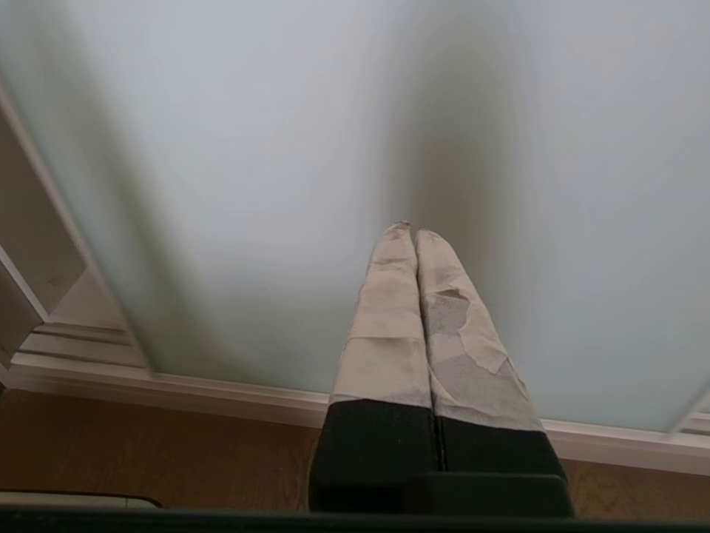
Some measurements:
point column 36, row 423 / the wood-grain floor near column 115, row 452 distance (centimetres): 17
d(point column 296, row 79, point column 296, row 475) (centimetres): 61
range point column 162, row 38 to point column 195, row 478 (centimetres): 64
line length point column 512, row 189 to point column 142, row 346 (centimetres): 61
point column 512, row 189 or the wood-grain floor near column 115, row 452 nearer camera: point column 512, row 189
